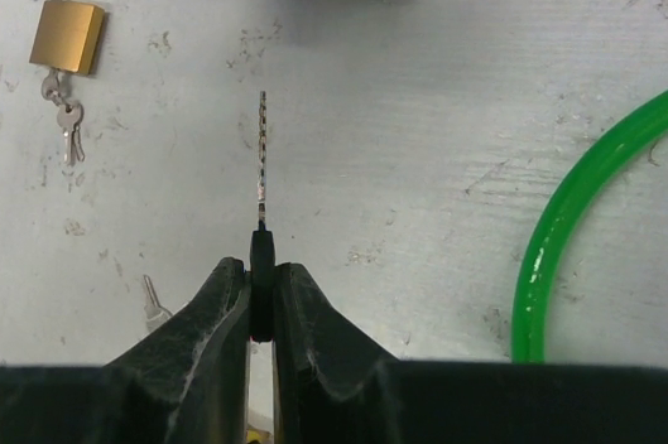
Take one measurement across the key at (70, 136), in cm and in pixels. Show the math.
Real size ≈ 4.2 cm
Opposite edges: (69, 105), (72, 164)
Size in the image = √((72 - 69)² + (164 - 105)²) = 59 px
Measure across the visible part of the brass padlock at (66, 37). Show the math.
Real size ≈ 4.5 cm
Opposite edges: (60, 68), (75, 2)
Size in the image = √((75 - 60)² + (68 - 2)²) = 68 px
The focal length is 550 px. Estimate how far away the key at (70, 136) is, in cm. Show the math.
Depth = focal length · real size / size in the image = 550 · 4.2 / 59 = 39.2 cm
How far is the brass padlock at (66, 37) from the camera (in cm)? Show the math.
Depth = focal length · real size / size in the image = 550 · 4.5 / 68 = 36.4 cm
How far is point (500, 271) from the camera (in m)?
0.220
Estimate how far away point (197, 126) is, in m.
0.312
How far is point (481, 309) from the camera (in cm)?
22.2
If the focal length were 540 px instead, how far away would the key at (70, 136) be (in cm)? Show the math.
Depth = focal length · real size / size in the image = 540 · 4.2 / 59 = 38.4 cm
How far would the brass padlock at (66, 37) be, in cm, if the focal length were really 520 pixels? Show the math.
Depth = focal length · real size / size in the image = 520 · 4.5 / 68 = 34.4 cm
